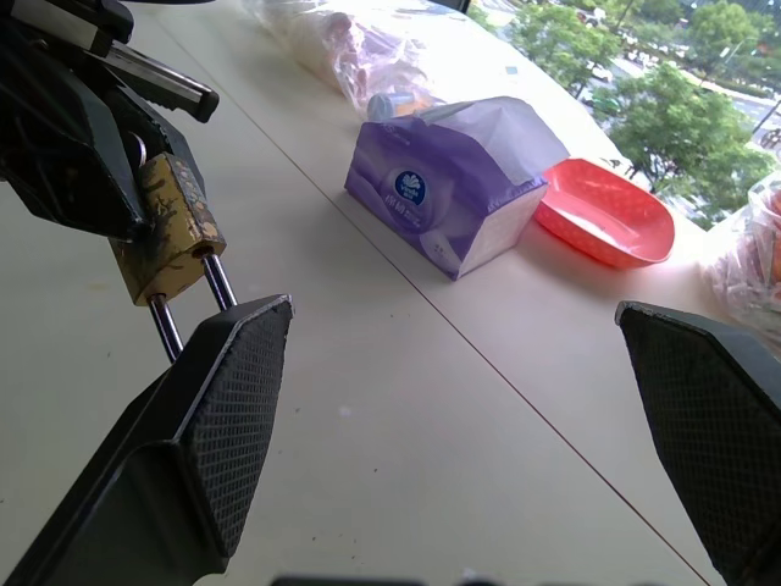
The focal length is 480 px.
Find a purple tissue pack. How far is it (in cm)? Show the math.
Location: (446, 183)
Edge pixels: (397, 233), (510, 96)
Apparent size = sqrt((510 - 397)**2 + (233 - 96)**2) = 178 px
Real size ~ 12.7 cm
Depth = focal length * real size / apparent size = 480 * 12.7 / 178 = 34.2 cm
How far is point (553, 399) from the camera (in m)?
0.299
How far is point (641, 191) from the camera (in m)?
0.478
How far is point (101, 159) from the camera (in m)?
0.111
